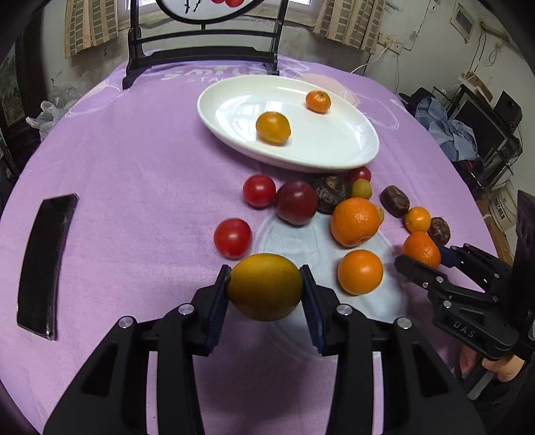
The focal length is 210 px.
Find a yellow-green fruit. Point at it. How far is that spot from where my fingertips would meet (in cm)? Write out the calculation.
Where the fingertips would meet: at (263, 274), depth ~ 13.1 cm
Yellow-green fruit: at (264, 287), depth ~ 9.6 cm
Ahead = object depth - fingertip depth = 9.6 - 13.1 = -3.5 cm
Right of the fingertips ~ 0.0 cm
Down from the fingertips ~ -0.3 cm
Straight-line distance = sqrt(ahead**2 + right**2 + down**2) = sqrt((-3.5)**2 + 0.0**2 + (-0.3)**2) = 3.5 cm
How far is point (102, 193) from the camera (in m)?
0.168
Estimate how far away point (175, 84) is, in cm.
30.5
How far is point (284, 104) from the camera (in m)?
0.300
